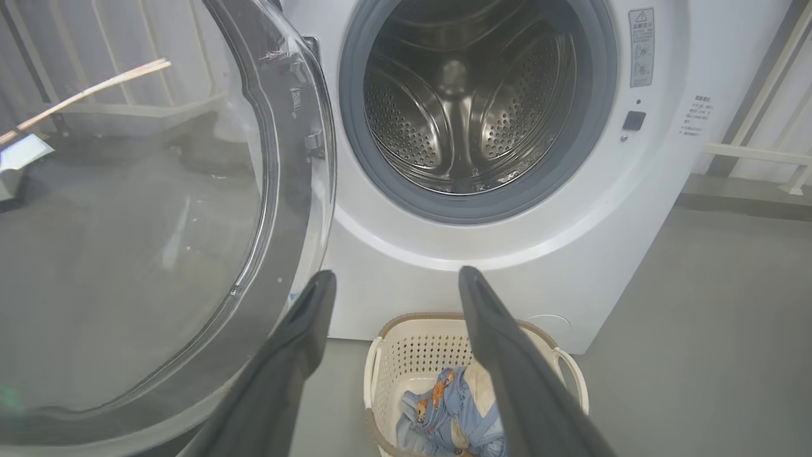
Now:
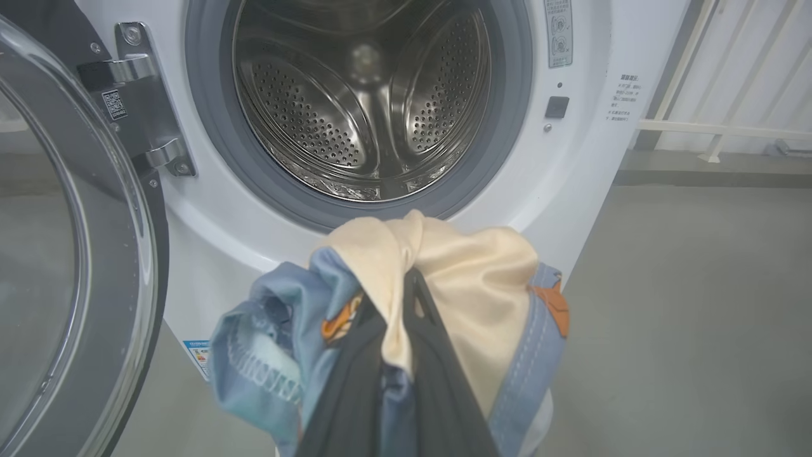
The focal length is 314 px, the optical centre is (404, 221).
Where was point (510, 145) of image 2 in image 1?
[588, 152]
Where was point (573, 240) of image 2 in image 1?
[638, 244]
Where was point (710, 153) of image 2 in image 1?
[791, 185]
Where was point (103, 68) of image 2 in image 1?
[292, 70]
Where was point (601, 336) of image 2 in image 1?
[657, 349]
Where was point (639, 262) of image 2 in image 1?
[704, 286]
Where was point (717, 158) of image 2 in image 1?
[799, 191]
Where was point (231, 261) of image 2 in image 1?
[341, 229]
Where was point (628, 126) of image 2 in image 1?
[699, 141]
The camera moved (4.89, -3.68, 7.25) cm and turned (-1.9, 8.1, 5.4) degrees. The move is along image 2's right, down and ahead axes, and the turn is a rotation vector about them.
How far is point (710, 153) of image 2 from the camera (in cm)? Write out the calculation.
Same point in image 1: (791, 185)
Lens distortion: too large to triangulate
Depth: about 126.0 cm
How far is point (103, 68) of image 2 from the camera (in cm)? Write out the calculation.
Same point in image 1: (292, 70)
Lens distortion: too large to triangulate
Depth: about 21.4 cm
